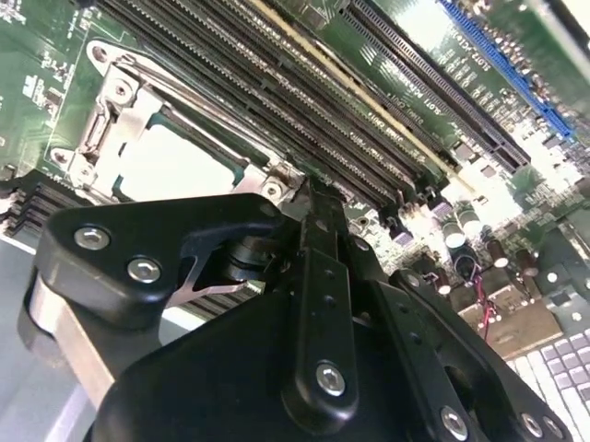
What's the distance between pixel column 195, row 252 and pixel column 303, row 241 (centimetres)? -> 3.2 centimeters.
Identify whichever of pixel column 323, row 103 and pixel column 195, row 252 lies farther from the camera. -> Pixel column 323, row 103.
closest to cam between pixel column 303, row 241 and pixel column 152, row 343? -> Pixel column 152, row 343.
Is it the case that pixel column 169, row 275 lies farther from the camera than pixel column 316, row 191? Write 1 for yes and 0 for no. -> 0
What's the depth of pixel column 196, row 124 in this frame (centimetres)? -> 14.2 centimeters.
